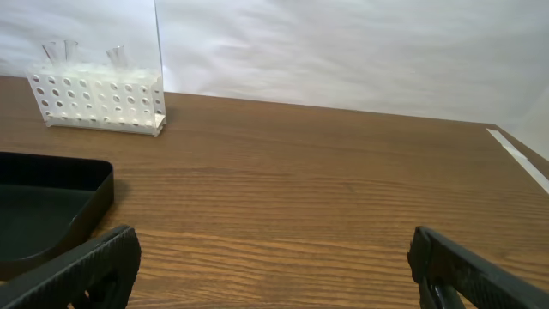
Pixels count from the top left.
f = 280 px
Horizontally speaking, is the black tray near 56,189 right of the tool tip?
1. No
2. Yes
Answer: 1
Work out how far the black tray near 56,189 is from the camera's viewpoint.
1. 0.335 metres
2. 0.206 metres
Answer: 1
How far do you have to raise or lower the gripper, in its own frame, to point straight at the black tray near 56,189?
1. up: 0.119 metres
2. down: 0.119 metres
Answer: 2
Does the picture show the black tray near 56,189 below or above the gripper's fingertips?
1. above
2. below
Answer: 1
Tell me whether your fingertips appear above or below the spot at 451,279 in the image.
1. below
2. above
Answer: 2
